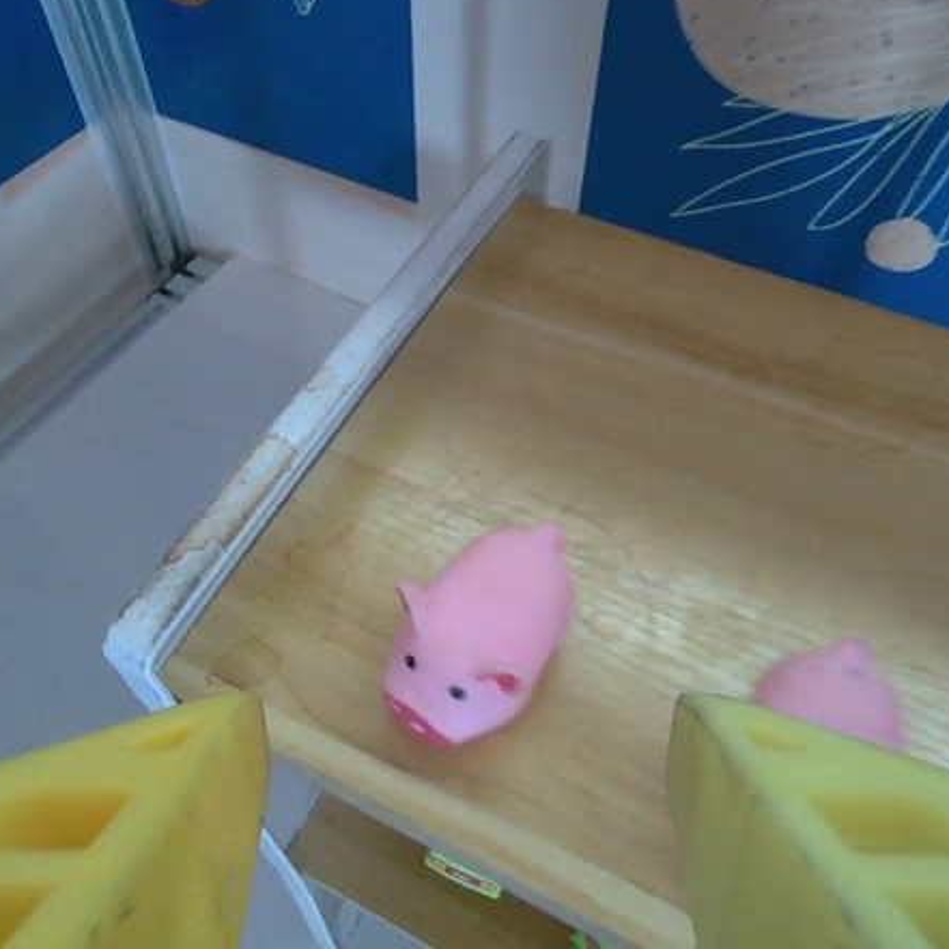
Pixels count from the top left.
### What's the z-distance of the pink pig toy near (480, 633) from the camera, in m?
0.165 meters.

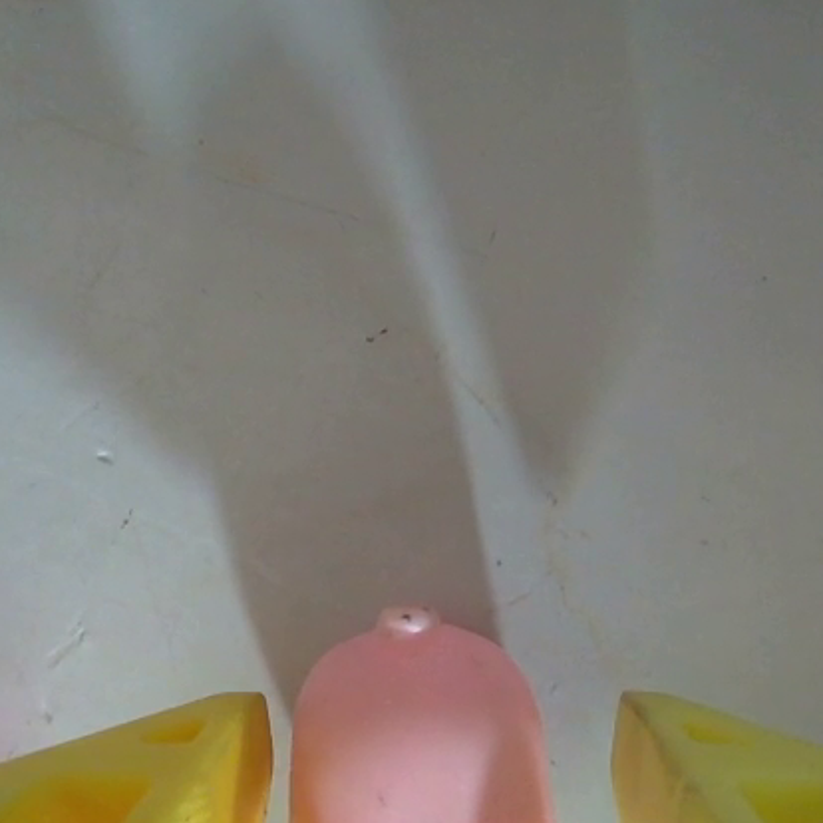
### What's the z-distance of the straddled pig near (418, 792) from the camera, in m?
0.080 meters.

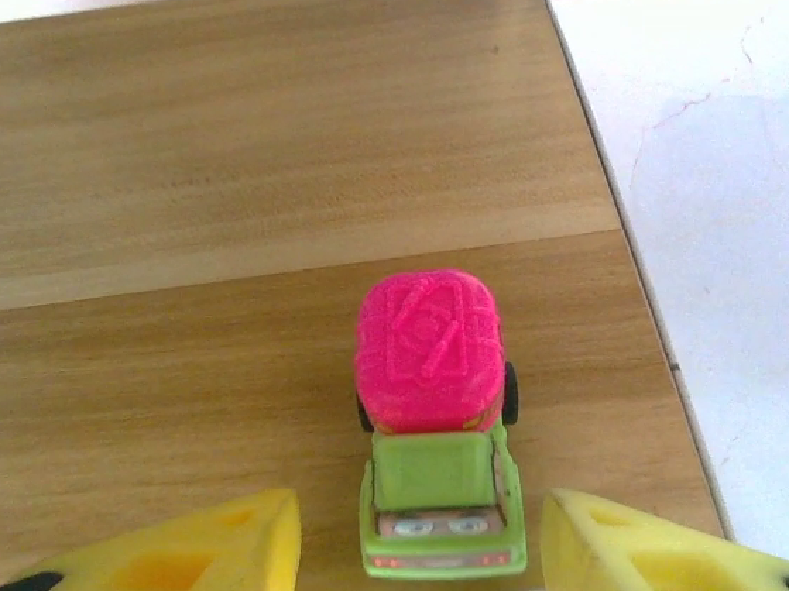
### What's the z-distance of the toy car near (439, 435) from the camera, in m?
0.092 meters.

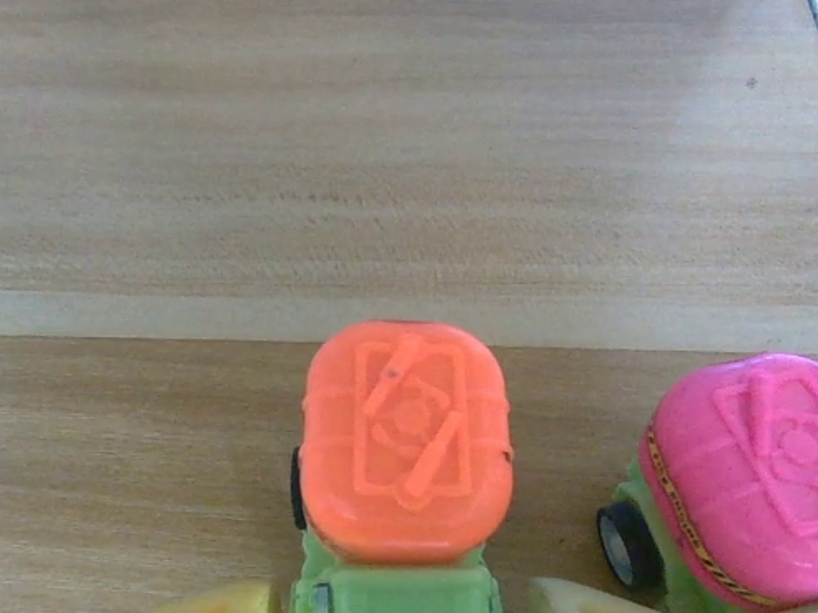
### What's the z-distance of the orange-topped toy near (403, 444) from the camera, in m?
0.076 meters.

